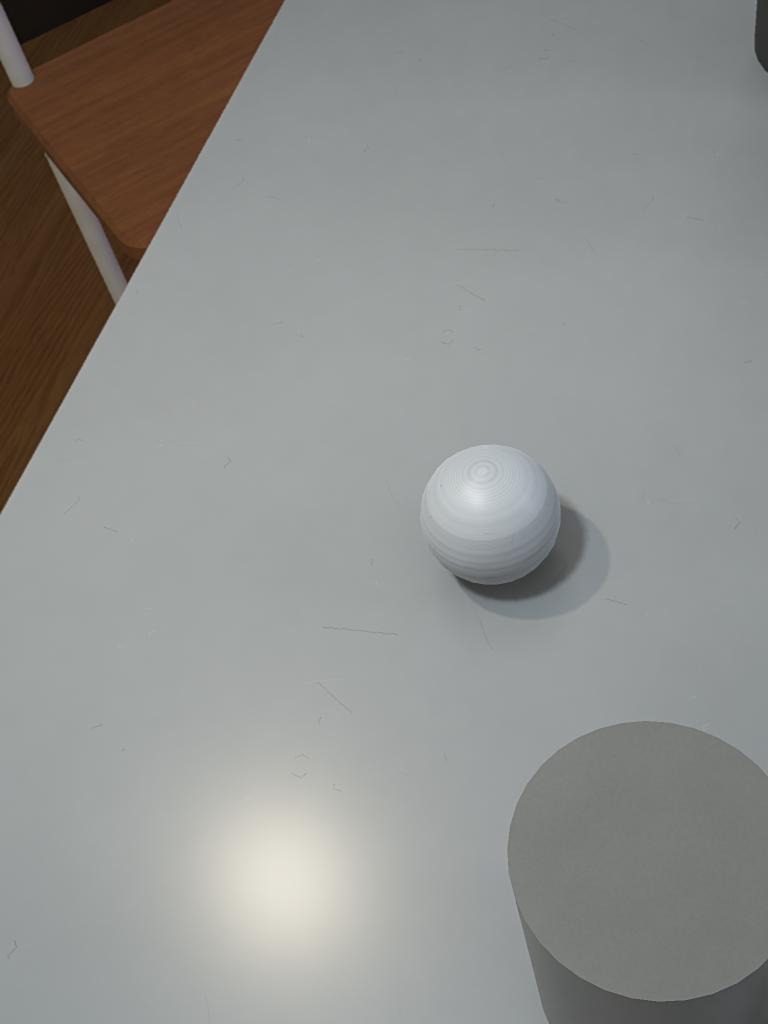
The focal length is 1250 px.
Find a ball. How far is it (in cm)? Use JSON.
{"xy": [490, 514], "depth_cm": 36.0}
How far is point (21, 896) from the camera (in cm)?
35.6
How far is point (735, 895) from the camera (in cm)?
24.2
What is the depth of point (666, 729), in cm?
26.5
